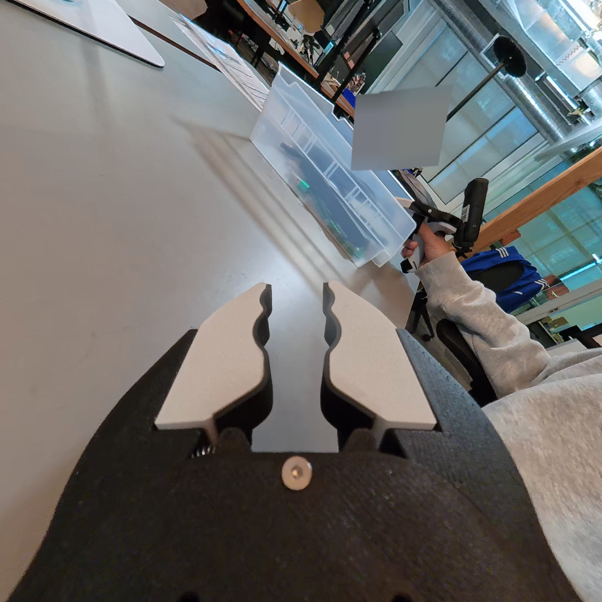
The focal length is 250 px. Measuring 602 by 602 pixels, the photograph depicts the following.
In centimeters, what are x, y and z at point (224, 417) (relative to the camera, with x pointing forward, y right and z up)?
(6.4, -2.0, -3.0)

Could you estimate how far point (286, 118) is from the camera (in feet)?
1.162

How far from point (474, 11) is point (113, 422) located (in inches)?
293.03

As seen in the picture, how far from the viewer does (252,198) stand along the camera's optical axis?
0.300m

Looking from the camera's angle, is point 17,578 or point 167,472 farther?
point 17,578

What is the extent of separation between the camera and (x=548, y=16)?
129.41 inches

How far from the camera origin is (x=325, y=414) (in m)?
0.079

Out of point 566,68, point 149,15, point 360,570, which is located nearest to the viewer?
point 360,570

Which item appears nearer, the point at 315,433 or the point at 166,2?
the point at 315,433

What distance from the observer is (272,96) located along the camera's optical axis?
349mm

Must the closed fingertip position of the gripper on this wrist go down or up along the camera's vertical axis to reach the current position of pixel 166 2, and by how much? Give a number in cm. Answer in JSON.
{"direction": "up", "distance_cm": 214.8}

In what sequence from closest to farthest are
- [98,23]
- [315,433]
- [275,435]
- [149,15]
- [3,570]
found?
[3,570] < [275,435] < [315,433] < [98,23] < [149,15]

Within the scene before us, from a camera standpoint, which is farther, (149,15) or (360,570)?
(149,15)

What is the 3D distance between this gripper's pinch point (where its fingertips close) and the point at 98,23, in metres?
0.401

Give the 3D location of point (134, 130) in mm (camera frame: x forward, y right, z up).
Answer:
(228, -150, 154)

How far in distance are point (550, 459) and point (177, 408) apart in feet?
1.099

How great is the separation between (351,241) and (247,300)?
30.4cm

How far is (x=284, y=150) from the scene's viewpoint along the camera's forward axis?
1.240ft

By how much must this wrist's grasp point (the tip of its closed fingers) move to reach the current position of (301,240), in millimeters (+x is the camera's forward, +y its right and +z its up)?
(179, 2, 69)

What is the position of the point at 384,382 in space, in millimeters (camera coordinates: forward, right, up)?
(73, 24, -23)

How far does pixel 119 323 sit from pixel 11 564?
8.9cm

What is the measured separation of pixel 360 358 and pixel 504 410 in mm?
320

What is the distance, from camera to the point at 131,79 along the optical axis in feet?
0.893

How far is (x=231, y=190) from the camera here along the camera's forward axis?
0.280 m

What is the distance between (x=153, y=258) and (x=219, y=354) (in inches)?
4.77

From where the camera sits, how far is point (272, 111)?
0.358 meters

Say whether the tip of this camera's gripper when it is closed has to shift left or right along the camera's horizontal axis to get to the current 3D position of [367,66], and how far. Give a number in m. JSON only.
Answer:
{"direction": "right", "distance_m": 1.230}
